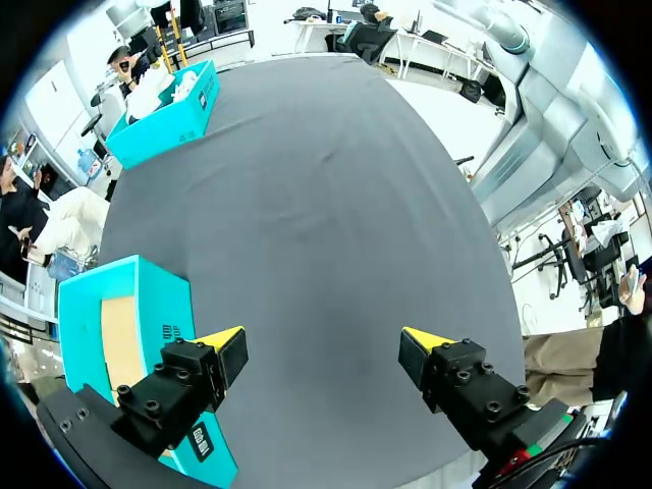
- depth at pixel (369, 141) (cm): 47.0
- viewer distance to pixel (312, 103) (cm): 52.5
- extra camera distance pixel (477, 133) compared to pixel (286, 401) (cm): 152.4
